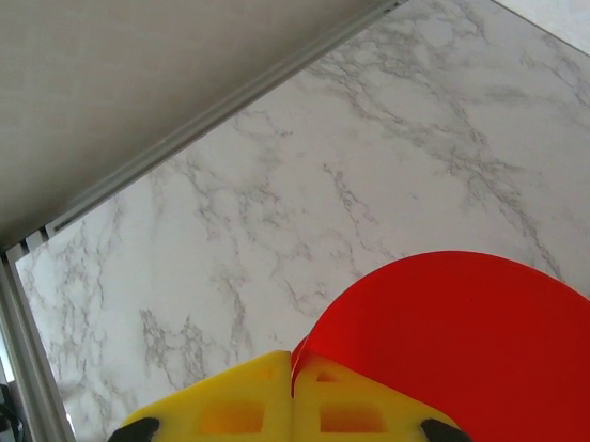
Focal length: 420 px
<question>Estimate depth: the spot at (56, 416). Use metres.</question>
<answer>About 0.429 metres</answer>
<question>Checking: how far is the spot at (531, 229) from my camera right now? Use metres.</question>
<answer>About 0.419 metres</answer>
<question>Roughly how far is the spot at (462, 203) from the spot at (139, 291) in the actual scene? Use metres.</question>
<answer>About 0.364 metres</answer>
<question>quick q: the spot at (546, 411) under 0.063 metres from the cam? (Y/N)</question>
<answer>N</answer>
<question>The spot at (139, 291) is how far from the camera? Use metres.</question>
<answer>About 0.467 metres</answer>
